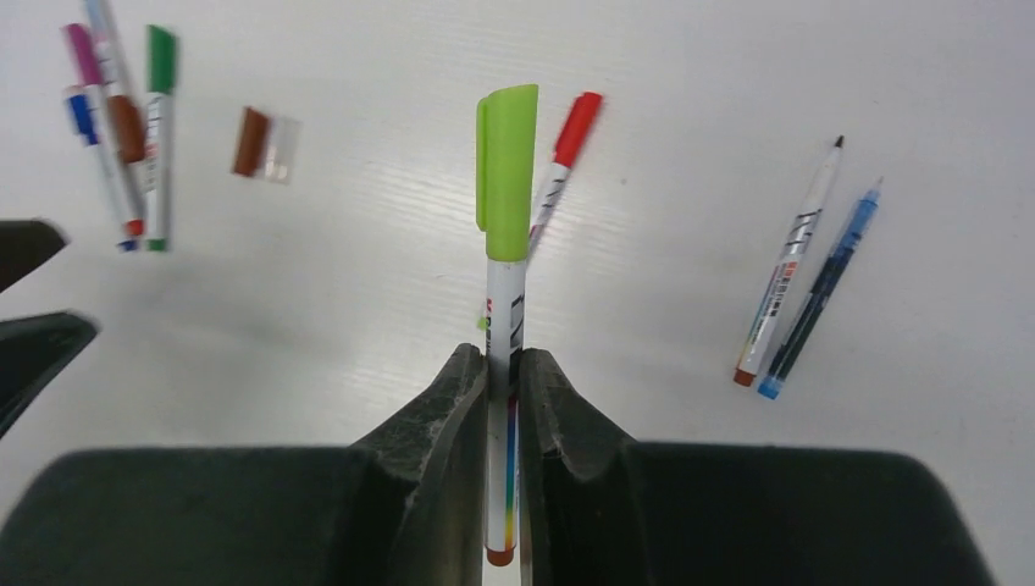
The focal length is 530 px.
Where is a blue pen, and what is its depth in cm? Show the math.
Location: (835, 265)
Endpoints: (765, 396), (882, 178)
Size in the image = sqrt((882 - 765)^2 + (396 - 178)^2) = 247 px
Physical size ≈ 12.5 cm
Distance = focal length * physical size / size in the image = 530 * 12.5 / 247 = 26.8 cm
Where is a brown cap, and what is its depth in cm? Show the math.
Location: (256, 121)
Endpoints: (245, 174), (257, 111)
Size in the image = sqrt((257 - 245)^2 + (174 - 111)^2) = 64 px
Physical size ≈ 3.9 cm
Distance = focal length * physical size / size in the image = 530 * 3.9 / 64 = 32.3 cm
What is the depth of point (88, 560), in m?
0.029
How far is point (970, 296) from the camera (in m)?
0.258
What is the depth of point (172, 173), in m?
0.334
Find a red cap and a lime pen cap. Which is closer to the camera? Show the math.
Red cap: pixel (587, 103), depth ≈ 27.9 cm
Lime pen cap: pixel (508, 104), depth ≈ 12.0 cm
Depths: 12.0 < 27.9
Answer: lime pen cap
